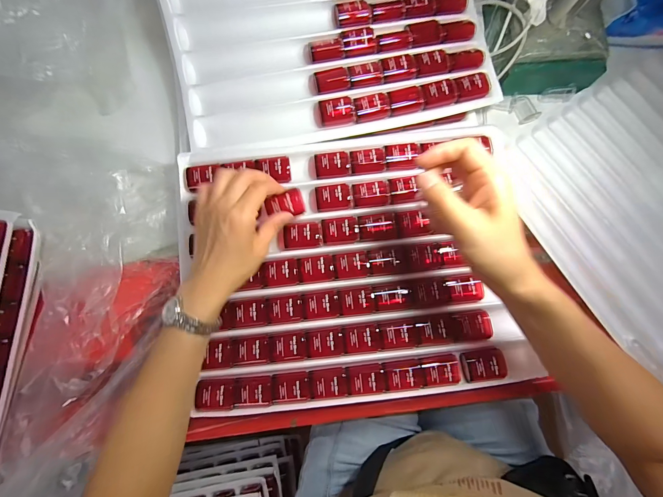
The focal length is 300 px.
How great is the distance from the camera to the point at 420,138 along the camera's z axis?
1.246ft

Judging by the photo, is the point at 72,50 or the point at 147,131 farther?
the point at 147,131

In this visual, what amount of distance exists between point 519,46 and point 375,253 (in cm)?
31.8

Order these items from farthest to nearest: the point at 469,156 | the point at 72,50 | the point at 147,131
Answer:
the point at 147,131 → the point at 72,50 → the point at 469,156

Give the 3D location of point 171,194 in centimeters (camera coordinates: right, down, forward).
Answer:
(-21.0, -7.1, 39.6)

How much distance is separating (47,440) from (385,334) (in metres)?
0.353

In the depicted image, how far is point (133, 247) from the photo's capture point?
38.5 centimetres

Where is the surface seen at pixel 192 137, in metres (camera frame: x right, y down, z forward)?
(-0.174, -0.139, 0.376)

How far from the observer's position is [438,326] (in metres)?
0.327

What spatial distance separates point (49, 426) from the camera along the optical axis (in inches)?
12.22

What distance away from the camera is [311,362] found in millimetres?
326

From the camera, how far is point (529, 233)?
0.372 meters

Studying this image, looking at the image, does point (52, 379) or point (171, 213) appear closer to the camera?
point (52, 379)

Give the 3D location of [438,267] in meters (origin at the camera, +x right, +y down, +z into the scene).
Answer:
(0.119, 0.021, 0.336)

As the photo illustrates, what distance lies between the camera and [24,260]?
344 millimetres

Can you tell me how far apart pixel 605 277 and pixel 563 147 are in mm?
175

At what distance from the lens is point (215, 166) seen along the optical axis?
1.179 ft

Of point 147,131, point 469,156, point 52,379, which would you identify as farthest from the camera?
point 147,131

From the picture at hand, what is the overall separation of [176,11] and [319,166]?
0.864 ft

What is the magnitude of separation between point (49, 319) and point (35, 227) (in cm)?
11.7

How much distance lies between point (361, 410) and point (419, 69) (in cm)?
42.0

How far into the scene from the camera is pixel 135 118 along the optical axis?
412 millimetres

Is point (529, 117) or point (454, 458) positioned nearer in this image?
point (454, 458)
